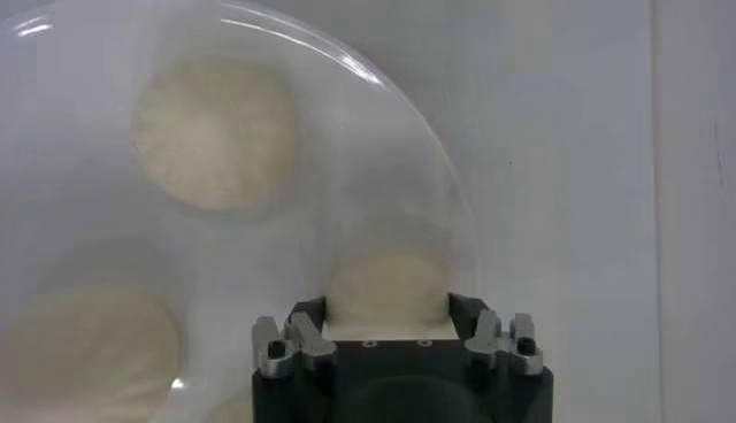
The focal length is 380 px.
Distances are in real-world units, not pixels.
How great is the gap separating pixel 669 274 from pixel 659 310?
1.29 inches

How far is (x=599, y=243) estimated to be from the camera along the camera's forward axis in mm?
301

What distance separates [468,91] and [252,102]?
5.78 inches

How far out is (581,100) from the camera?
0.962 feet

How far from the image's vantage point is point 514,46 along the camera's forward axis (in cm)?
27.5

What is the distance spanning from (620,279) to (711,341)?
0.334ft

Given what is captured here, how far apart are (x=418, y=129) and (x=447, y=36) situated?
0.248 feet

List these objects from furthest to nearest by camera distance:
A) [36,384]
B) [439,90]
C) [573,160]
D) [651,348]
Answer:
[651,348] > [573,160] > [439,90] > [36,384]

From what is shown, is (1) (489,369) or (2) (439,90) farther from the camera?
(2) (439,90)

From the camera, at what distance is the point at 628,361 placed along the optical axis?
31.3 centimetres

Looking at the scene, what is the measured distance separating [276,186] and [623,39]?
0.303 m

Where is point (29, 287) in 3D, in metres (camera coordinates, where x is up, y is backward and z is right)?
(-0.034, -0.185, -0.168)

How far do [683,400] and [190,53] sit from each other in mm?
452

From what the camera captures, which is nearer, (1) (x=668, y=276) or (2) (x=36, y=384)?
(2) (x=36, y=384)

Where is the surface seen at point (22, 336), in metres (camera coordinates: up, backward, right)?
(-0.057, -0.183, -0.170)

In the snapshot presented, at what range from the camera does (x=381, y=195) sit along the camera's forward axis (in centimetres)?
23.5

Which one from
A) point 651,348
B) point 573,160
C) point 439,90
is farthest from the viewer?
point 651,348

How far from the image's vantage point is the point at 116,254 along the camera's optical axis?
197mm

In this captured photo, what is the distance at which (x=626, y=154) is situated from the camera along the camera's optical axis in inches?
12.12

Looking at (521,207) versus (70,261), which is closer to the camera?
(70,261)

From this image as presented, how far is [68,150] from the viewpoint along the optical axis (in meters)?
0.186

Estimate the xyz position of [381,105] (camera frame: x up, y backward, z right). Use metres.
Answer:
(0.069, -0.231, 0.006)

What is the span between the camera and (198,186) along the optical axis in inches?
8.05
